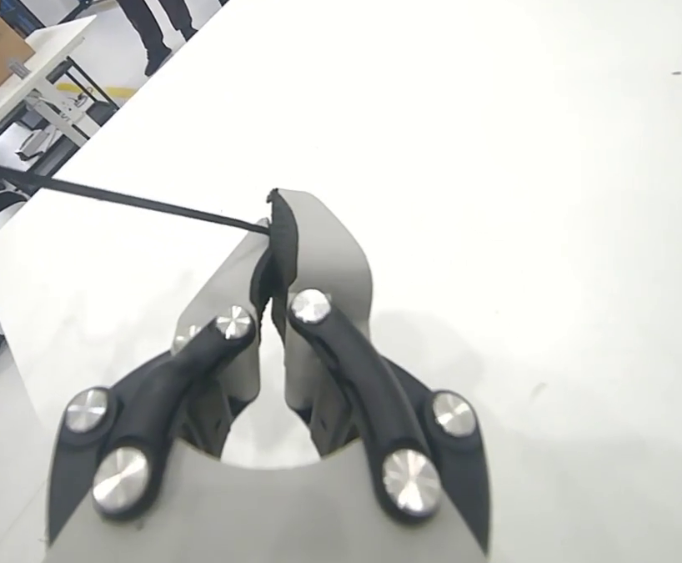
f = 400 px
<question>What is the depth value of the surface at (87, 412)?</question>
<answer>About 6.7 centimetres.</answer>
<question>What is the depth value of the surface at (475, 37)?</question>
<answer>About 27.2 centimetres.</answer>
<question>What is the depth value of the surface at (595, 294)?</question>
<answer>About 17.4 centimetres.</answer>
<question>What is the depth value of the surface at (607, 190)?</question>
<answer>About 19.1 centimetres.</answer>
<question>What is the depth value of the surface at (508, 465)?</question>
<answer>About 15.8 centimetres.</answer>
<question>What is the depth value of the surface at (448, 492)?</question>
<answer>About 7.0 centimetres.</answer>
